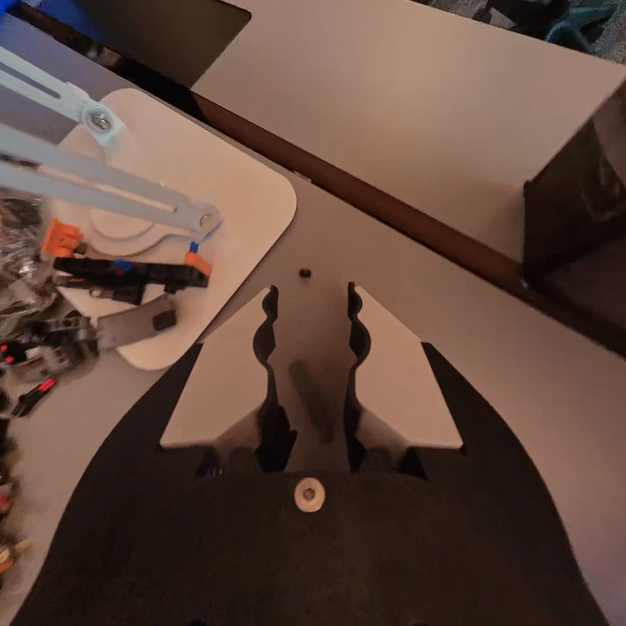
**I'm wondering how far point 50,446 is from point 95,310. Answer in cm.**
about 10 cm

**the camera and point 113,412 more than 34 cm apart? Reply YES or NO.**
NO

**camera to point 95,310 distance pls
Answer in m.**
about 0.19 m

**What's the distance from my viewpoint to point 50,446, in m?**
about 0.18 m

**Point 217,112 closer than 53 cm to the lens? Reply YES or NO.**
YES

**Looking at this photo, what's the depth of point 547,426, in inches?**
about 5 in

